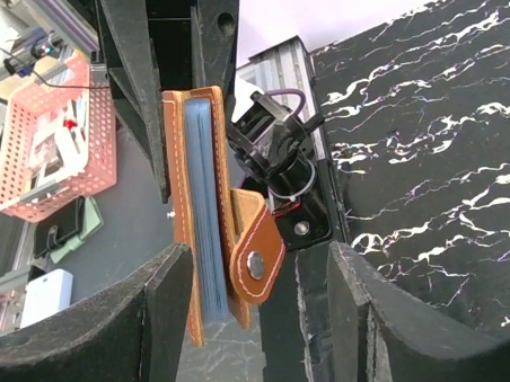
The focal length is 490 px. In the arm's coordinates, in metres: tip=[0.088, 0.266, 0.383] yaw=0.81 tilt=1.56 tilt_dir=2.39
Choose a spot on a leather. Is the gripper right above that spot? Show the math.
Leather: pixel (251, 234)
Going straight down, the gripper lands: below the picture
Gap right in the picture ≈ -0.012 m
Gap up in the picture ≈ 0.020 m
Picture right, in the arm's axes = (cos(yaw), sin(yaw)) = (cos(0.81), sin(0.81)) = (0.689, 0.724)
Picture up, in the arm's axes = (-sin(yaw), cos(yaw)) = (-0.724, 0.689)
Move = gap right × picture right + gap up × picture up = -0.012 × (0.689, 0.724) + 0.020 × (-0.724, 0.689) = (-0.023, 0.005) m
Goal = tip + move = (0.088, 0.266) + (-0.023, 0.005) = (0.065, 0.271) m
Length of the move = √((-0.023)² + 0.005²) = 0.024 m
Lined up (within 0.02 m)? 0.024 ≥ 0.02, so no
